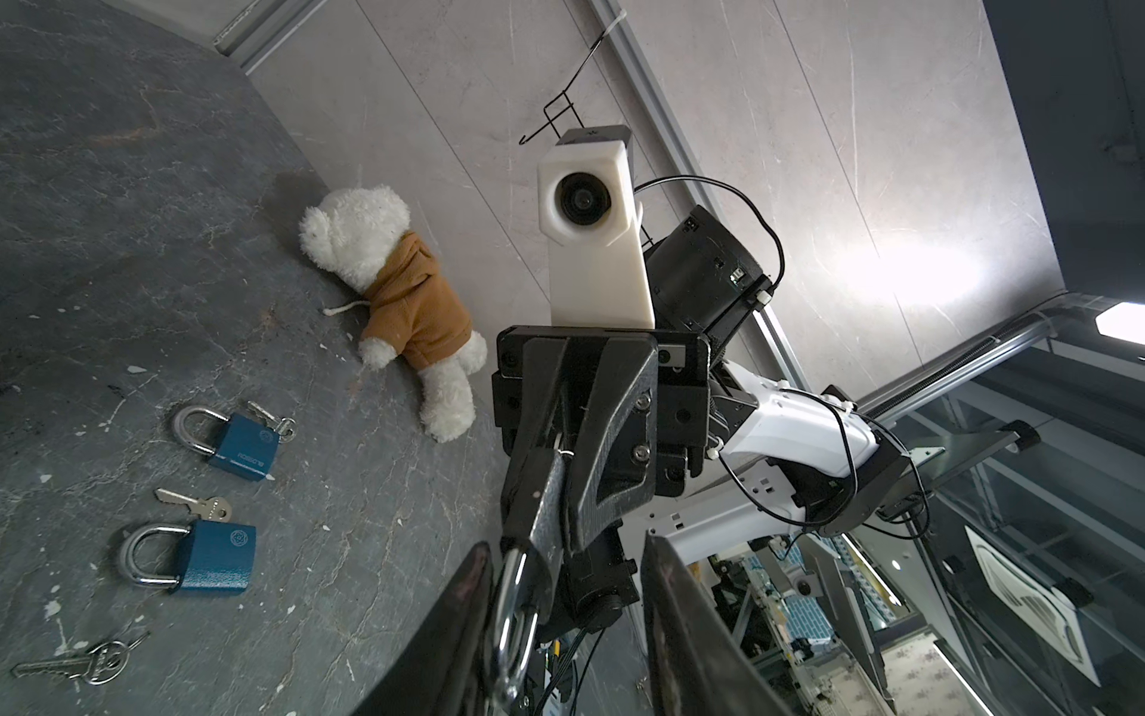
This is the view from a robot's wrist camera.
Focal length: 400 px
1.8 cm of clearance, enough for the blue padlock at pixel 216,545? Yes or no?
no
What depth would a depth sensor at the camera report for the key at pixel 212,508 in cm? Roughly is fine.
26 cm
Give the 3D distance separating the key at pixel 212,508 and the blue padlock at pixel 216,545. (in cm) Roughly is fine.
3 cm
